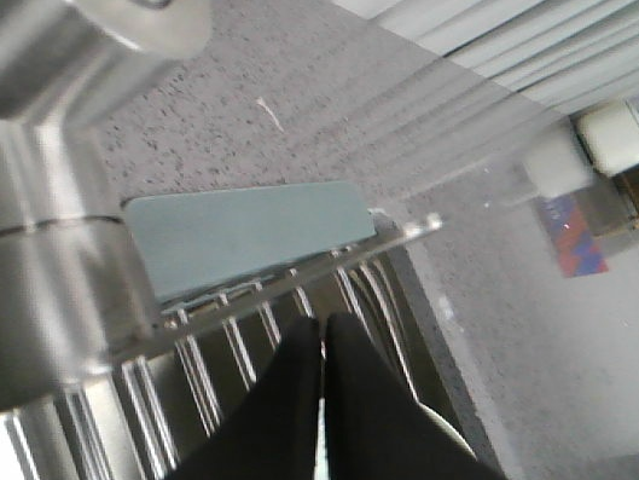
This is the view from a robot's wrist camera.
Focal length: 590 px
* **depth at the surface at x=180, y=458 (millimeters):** 220
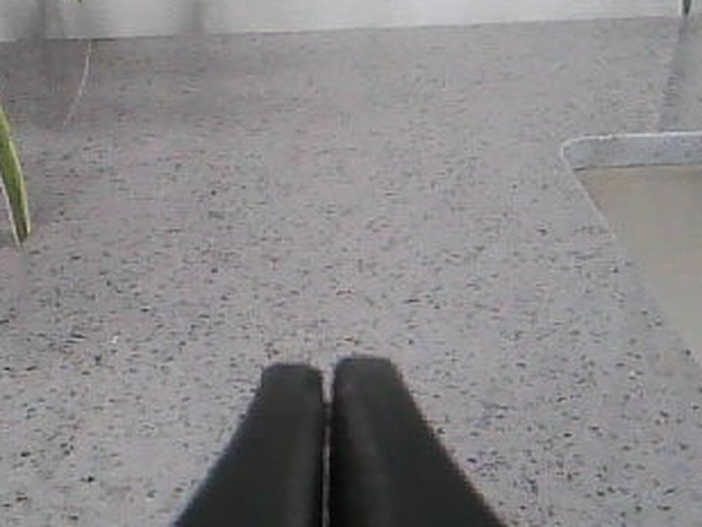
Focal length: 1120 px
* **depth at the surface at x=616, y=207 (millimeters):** 502
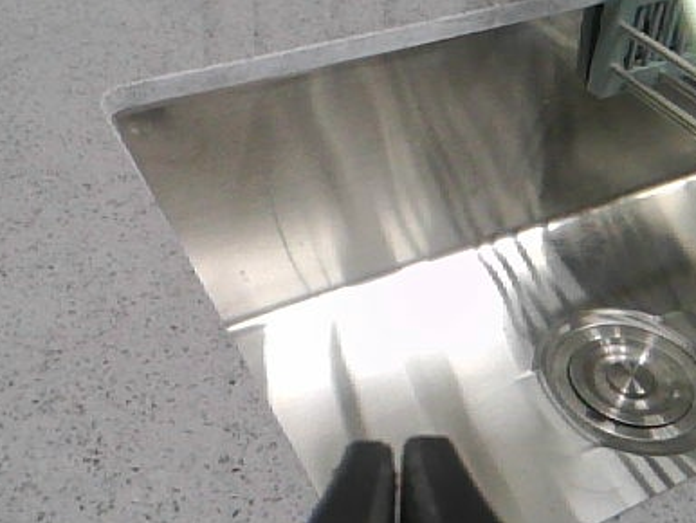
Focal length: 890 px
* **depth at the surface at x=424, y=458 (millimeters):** 108
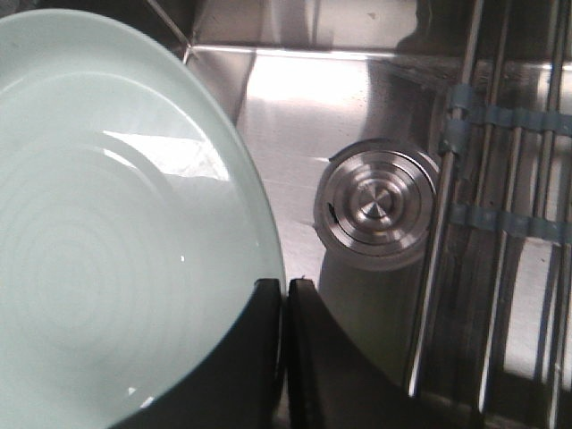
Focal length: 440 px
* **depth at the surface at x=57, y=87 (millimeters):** 179
